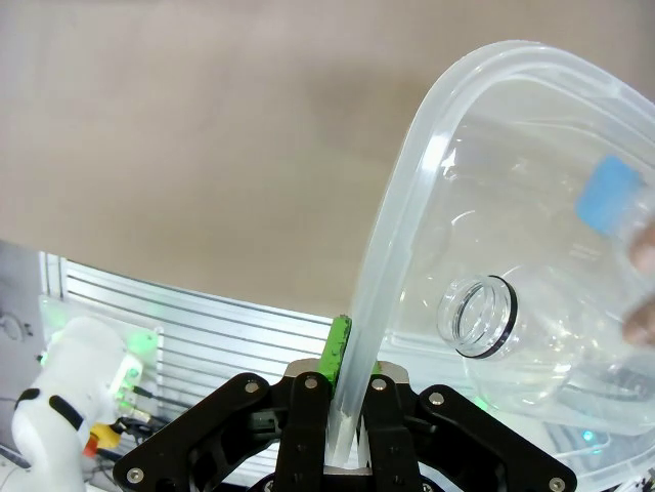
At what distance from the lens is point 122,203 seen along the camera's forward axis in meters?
0.323

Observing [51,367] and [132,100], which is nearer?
[132,100]

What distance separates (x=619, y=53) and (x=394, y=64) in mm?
281

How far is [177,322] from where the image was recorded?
54.7 cm

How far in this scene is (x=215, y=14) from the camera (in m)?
0.264

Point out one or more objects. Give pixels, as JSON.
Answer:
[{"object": "blue cap", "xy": [610, 193]}]

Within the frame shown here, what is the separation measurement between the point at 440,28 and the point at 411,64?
0.045 meters

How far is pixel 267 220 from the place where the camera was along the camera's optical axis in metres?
0.341

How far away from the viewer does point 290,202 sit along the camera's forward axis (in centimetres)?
33.6

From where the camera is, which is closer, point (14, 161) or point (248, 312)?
point (14, 161)

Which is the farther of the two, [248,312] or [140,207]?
[248,312]

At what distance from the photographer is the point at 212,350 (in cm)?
57.0

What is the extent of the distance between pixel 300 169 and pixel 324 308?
145mm

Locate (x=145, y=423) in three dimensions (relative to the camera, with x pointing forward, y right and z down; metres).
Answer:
(0.603, -0.350, 0.332)

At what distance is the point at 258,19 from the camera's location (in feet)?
0.883

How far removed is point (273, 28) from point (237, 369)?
0.510 m

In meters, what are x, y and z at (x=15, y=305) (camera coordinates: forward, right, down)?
(0.521, -0.594, 0.104)

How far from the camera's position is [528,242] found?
1.139 ft
